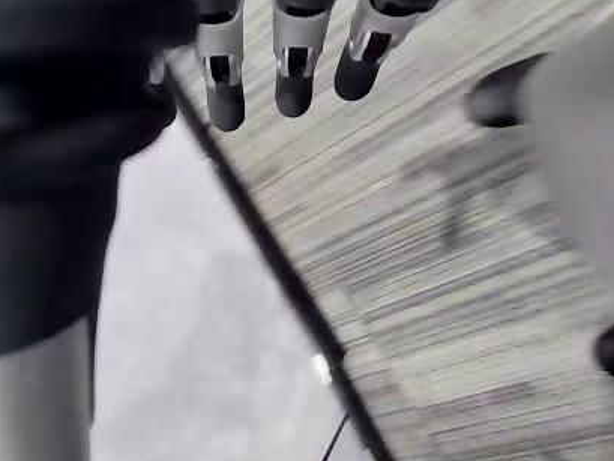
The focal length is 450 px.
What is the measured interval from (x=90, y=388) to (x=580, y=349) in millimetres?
673

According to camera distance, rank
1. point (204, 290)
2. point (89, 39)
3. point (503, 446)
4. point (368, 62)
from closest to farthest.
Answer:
point (89, 39)
point (368, 62)
point (204, 290)
point (503, 446)

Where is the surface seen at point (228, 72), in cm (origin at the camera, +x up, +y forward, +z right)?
(5.9, 16.4, -2.9)

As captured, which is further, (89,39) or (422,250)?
(422,250)

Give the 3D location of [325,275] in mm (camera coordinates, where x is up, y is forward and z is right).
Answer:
(-74, 771, 29)

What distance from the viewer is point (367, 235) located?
709 millimetres

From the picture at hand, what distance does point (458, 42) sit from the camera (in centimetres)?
59.4

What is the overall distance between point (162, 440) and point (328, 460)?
0.270 m

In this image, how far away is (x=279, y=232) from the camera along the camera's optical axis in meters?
0.782

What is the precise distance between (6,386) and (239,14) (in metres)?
0.126

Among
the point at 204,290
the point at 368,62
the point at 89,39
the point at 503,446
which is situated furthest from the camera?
the point at 503,446

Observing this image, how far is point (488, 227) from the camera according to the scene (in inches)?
24.77

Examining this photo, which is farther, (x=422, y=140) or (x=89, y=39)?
(x=422, y=140)

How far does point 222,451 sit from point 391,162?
42.9 cm

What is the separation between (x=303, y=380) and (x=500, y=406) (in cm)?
28.3

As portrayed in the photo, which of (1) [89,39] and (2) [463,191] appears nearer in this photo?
(1) [89,39]

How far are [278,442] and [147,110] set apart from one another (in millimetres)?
600

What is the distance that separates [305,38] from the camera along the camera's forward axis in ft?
0.468

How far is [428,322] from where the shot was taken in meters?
0.709

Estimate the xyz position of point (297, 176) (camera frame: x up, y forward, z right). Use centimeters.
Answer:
(8.8, 72.9, -1.5)

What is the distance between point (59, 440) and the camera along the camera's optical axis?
0.064 m

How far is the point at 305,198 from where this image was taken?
737 millimetres

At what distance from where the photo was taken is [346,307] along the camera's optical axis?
2.539ft
